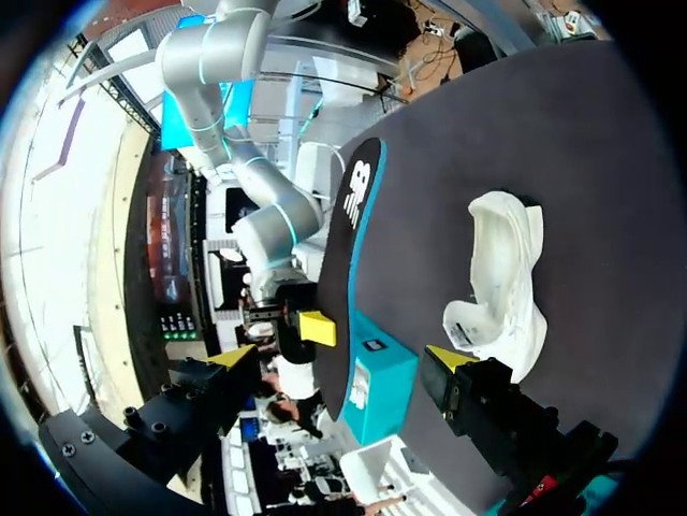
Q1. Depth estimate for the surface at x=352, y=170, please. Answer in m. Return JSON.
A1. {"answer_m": 0.19}

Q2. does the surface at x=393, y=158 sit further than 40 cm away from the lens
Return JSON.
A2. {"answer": true}

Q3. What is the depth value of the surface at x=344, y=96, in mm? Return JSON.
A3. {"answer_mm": 1716}

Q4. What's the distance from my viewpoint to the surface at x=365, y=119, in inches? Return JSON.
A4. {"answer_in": 81}

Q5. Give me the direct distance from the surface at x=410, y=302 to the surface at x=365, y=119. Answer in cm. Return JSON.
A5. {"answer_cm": 223}

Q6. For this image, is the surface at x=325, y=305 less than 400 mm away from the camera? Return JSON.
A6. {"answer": true}

